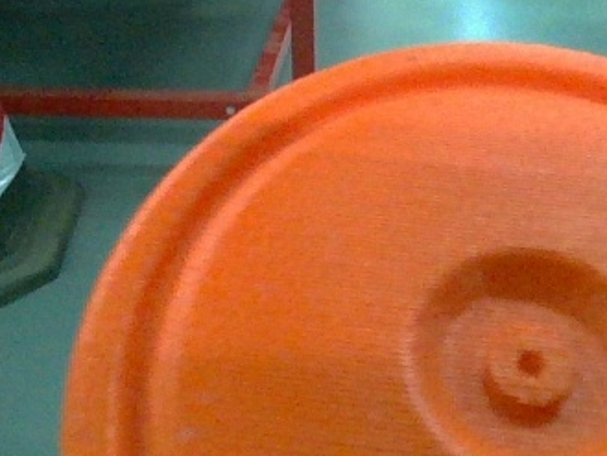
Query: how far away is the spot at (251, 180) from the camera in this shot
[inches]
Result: about 3.2 inches
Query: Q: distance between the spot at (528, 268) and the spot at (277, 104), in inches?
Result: about 1.3 inches
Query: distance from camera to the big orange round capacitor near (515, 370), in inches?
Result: about 2.8 inches
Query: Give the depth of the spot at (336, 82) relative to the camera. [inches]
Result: about 3.3 inches
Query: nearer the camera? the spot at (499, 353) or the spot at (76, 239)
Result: the spot at (499, 353)
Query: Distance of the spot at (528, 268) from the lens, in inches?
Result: about 3.0 inches
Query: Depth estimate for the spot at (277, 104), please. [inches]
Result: about 3.3 inches
